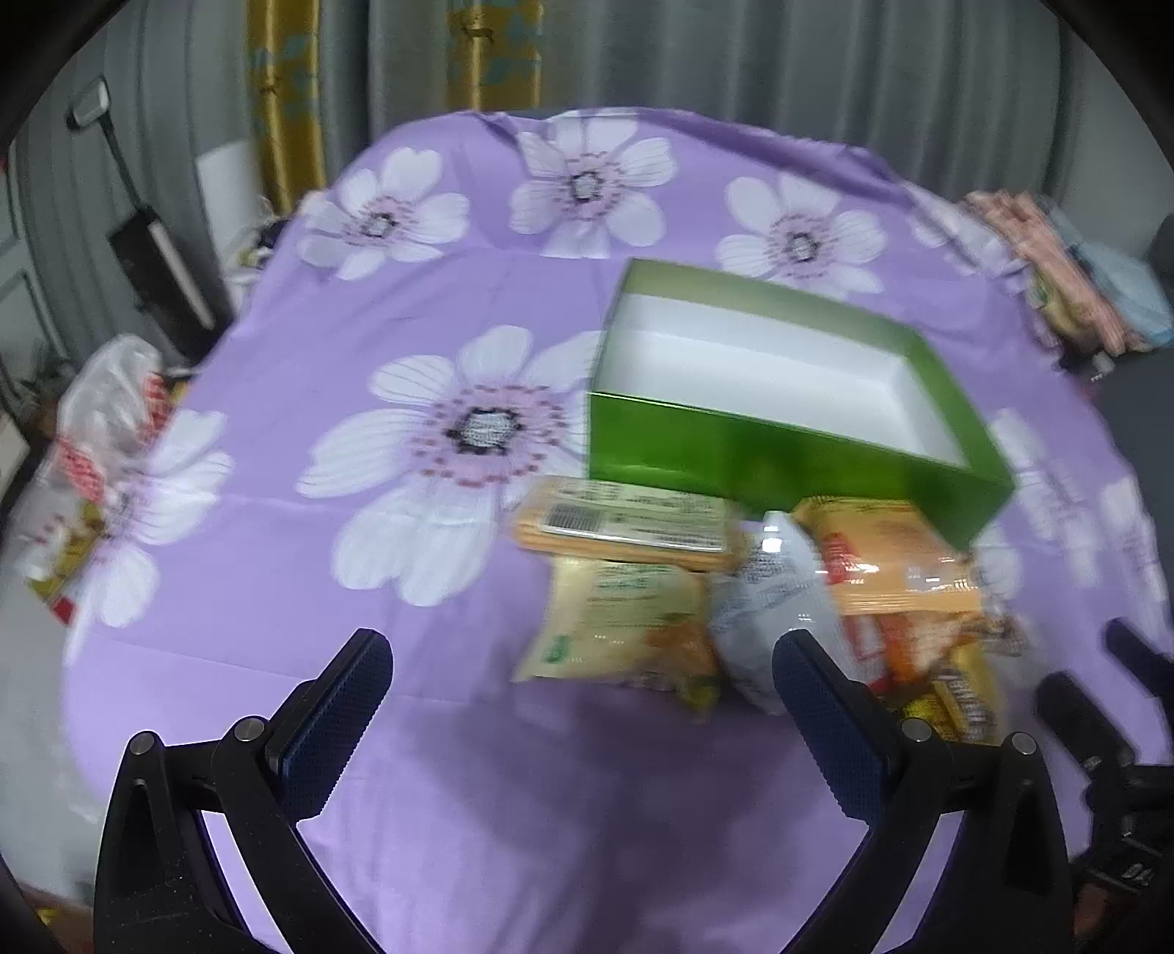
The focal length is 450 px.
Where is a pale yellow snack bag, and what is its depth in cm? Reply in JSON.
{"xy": [617, 624], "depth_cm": 16.5}
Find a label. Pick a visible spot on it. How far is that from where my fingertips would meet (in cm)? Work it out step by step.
Where the fingertips would meet: at (581, 618), depth ≈ 13.1 cm
Label: at (632, 523), depth ≈ 20.6 cm
Forward = object depth − fingertip depth = 20.6 − 13.1 = 7.5 cm
Right of the fingertips ≈ 2.3 cm
Down from the fingertips ≈ -2.4 cm
Total distance = √(forward² + right² + down²) = √(7.5² + 2.3² + (-2.4)²) = 8.2 cm
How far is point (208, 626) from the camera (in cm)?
17.7
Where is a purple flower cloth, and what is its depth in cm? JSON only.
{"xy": [412, 368], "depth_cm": 32.8}
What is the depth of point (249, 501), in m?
0.234
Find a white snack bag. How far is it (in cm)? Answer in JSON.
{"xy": [771, 617], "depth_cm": 13.4}
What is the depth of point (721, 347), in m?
0.364
